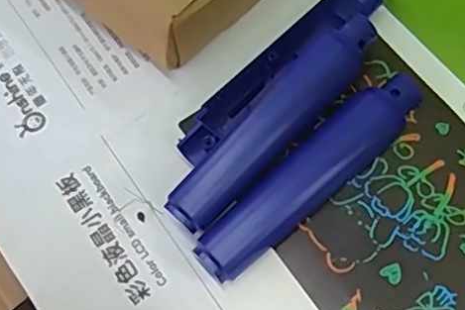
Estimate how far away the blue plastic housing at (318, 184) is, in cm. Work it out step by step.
Endpoints: (209, 272), (414, 81)
Real size ~ 16.8 cm
Size in the image = sqrt((414 - 209)**2 + (272 - 81)**2) = 280 px
Focal length ~ 600 px
Distance = focal length * real size / size in the image = 600 * 16.8 / 280 = 36.0 cm
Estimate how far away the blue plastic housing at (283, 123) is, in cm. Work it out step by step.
Endpoints: (176, 217), (370, 23)
Real size ~ 16.6 cm
Size in the image = sqrt((370 - 176)**2 + (217 - 23)**2) = 274 px
Distance = focal length * real size / size in the image = 600 * 16.6 / 274 = 36.4 cm
